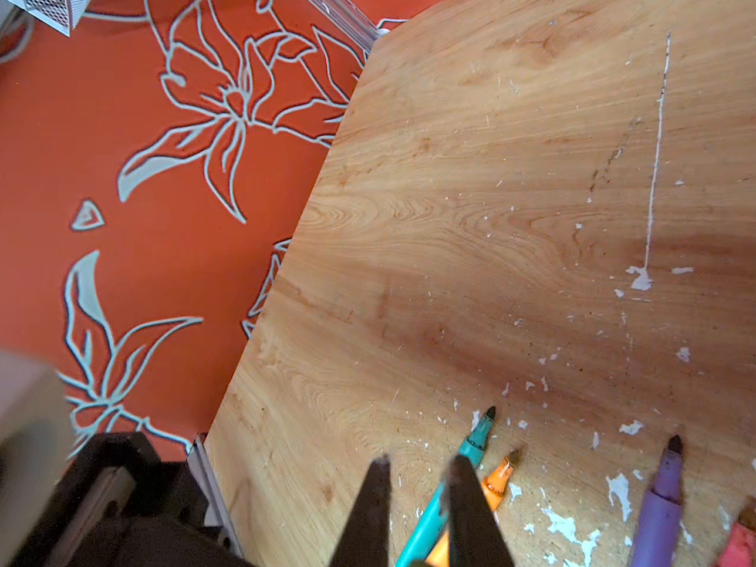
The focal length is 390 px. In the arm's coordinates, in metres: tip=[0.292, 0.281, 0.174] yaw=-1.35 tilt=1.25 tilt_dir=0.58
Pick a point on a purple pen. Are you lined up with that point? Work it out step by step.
Purple pen: at (658, 520)
Going straight down, the gripper lands at: (416, 477)
Error right in the picture ≈ 0.002 m
Error up in the picture ≈ -0.004 m
Picture right, in the arm's axes = (cos(yaw), sin(yaw)) = (cos(-1.35), sin(-1.35)) = (0.219, -0.976)
Picture up, in the arm's axes = (-sin(yaw), cos(yaw)) = (0.976, 0.219)
Move = error right × picture right + error up × picture up = 0.002 × (0.219, -0.976) + (-0.004) × (0.976, 0.219) = (-0.003, -0.003) m
New position = tip + move = (0.292, 0.281) + (-0.003, -0.003) = (0.289, 0.278) m
Distance to move = √((-0.003)² + (-0.003)²) = 0.004 m
Lined up (within 0.02 m)? 0.004 < 0.02, so yes
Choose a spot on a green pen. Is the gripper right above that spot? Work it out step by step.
Green pen: at (428, 530)
Going straight down, the gripper lands at: (416, 477)
Error right in the picture ≈ -0.140 m (measured in the arm's xy plane; from this camera angle, the point appears right of the landing spot)
Error up in the picture ≈ -0.001 m
Picture right, in the arm's axes = (cos(yaw), sin(yaw)) = (cos(-1.35), sin(-1.35)) = (0.219, -0.976)
Picture up, in the arm's axes = (-sin(yaw), cos(yaw)) = (0.976, 0.219)
Move = error right × picture right + error up × picture up = -0.140 × (0.219, -0.976) + (-0.001) × (0.976, 0.219) = (-0.032, 0.136) m
New position = tip + move = (0.292, 0.281) + (-0.032, 0.136) = (0.260, 0.417) m
Distance to move = √((-0.032)² + 0.136²) = 0.140 m
Lined up (within 0.02 m)? 0.140 ≥ 0.02, so no
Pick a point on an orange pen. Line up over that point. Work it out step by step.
Orange pen: at (494, 479)
Going straight down, the gripper lands at: (416, 477)
Error right in the picture ≈ -0.084 m (measured in the arm's xy plane; from this camera angle, the point appears right of the landing spot)
Error up in the picture ≈ 0.021 m
Picture right, in the arm's axes = (cos(yaw), sin(yaw)) = (cos(-1.35), sin(-1.35)) = (0.219, -0.976)
Picture up, in the arm's axes = (-sin(yaw), cos(yaw)) = (0.976, 0.219)
Move = error right × picture right + error up × picture up = -0.084 × (0.219, -0.976) + 0.021 × (0.976, 0.219) = (0.002, 0.087) m
New position = tip + move = (0.292, 0.281) + (0.002, 0.087) = (0.294, 0.368) m
Distance to move = √(0.002² + 0.087²) = 0.087 m
Lined up to begin with (within 0.02 m)? 0.087 ≥ 0.02, so no
